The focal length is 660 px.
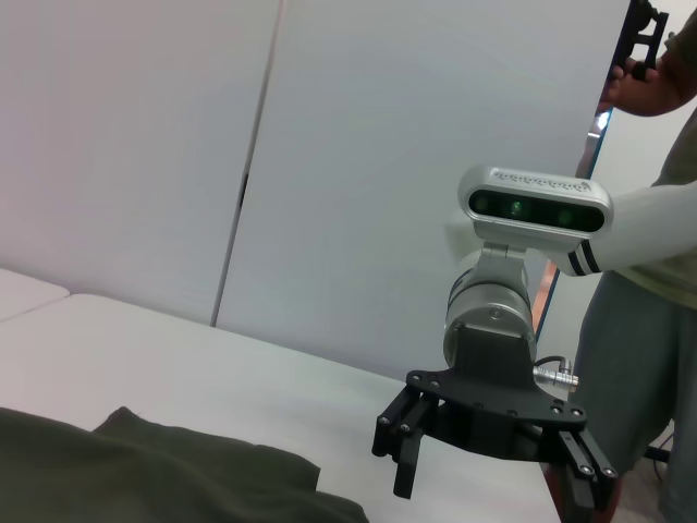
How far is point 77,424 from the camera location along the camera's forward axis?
0.542m

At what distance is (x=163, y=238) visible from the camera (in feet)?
2.790

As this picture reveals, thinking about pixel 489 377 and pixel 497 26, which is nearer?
pixel 489 377

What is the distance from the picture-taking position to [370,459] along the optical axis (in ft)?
1.986

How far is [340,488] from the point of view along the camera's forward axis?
0.542m

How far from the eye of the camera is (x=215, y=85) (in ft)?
2.649

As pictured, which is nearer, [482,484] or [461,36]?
[482,484]

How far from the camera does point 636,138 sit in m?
2.007

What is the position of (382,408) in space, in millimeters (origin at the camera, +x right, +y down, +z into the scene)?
(46, 158, 733)

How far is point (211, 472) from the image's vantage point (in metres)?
0.508

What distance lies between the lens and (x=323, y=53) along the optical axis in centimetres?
78.7

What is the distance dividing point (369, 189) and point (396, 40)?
17.4 centimetres

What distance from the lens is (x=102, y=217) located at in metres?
0.855

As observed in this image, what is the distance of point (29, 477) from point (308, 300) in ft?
1.446

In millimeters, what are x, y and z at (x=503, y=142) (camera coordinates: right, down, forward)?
(191, -145, 785)

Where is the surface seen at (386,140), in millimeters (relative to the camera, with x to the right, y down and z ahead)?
(54, -151, 797)

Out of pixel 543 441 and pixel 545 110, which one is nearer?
pixel 543 441

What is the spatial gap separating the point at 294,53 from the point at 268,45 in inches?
1.29

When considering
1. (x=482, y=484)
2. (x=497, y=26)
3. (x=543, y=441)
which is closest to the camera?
(x=543, y=441)

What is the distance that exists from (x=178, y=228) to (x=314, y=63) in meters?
0.266

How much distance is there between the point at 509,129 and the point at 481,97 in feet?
0.160

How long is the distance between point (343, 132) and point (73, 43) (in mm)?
349

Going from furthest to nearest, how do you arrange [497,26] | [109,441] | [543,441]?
1. [497,26]
2. [109,441]
3. [543,441]
